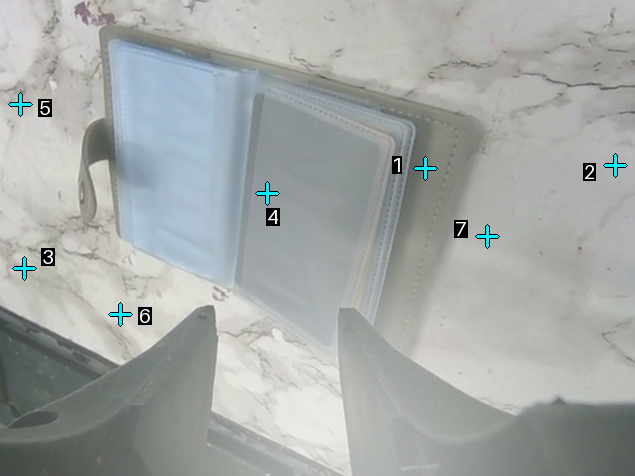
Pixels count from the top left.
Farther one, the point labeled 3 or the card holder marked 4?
The point labeled 3

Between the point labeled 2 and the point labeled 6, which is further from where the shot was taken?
The point labeled 6

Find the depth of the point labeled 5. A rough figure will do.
27 cm

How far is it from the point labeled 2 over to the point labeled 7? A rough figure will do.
4 cm

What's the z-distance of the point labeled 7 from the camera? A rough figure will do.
17 cm

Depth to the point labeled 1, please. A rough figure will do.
17 cm

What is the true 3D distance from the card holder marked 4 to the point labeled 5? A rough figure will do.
16 cm

